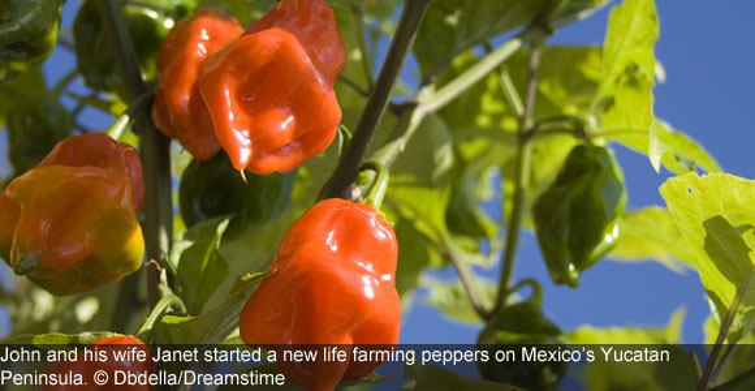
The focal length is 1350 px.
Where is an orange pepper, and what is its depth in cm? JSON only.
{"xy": [185, 80], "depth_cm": 38.0}
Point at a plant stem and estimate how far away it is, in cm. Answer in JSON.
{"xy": [521, 175], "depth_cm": 51.1}
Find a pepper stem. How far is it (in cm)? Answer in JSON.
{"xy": [159, 314], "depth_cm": 34.8}
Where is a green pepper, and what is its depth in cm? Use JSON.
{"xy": [579, 213], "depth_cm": 44.8}
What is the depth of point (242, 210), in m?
0.407
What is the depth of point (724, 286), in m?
0.411
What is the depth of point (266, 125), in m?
0.362
